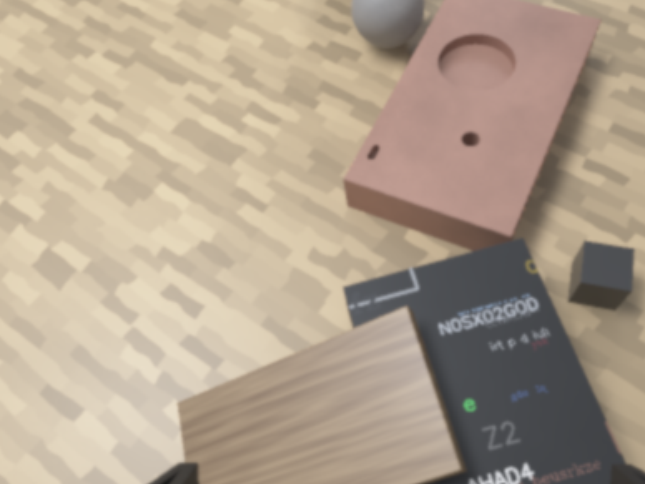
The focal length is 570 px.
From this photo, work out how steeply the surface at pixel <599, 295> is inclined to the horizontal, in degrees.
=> About 90 degrees.
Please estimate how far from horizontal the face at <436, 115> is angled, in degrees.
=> About 0 degrees.
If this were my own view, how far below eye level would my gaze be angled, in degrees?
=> About 59 degrees.
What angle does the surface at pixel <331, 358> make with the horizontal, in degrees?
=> About 20 degrees.
